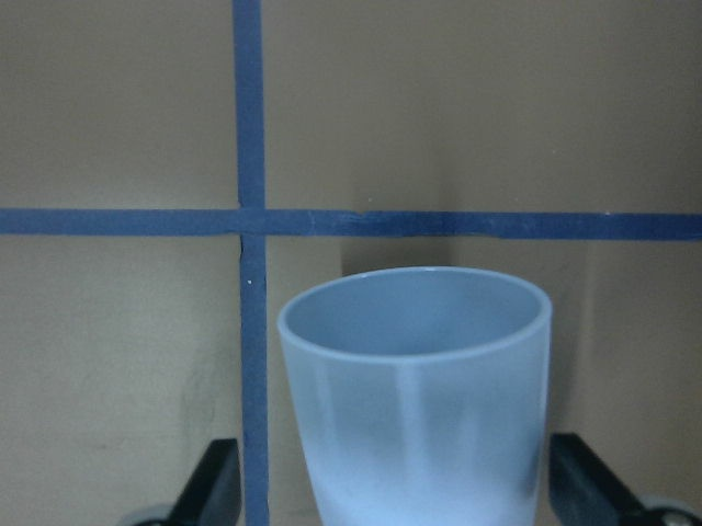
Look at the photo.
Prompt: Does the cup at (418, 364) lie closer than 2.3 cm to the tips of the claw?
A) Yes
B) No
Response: B

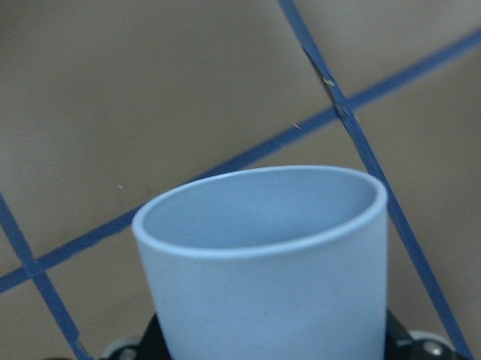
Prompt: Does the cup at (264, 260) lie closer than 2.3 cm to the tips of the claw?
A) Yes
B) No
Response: B

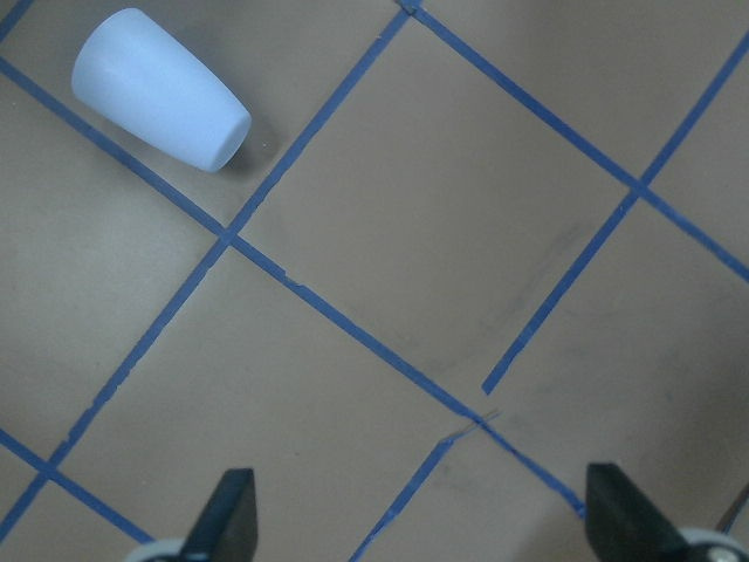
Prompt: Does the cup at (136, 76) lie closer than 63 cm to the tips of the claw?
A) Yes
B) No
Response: A

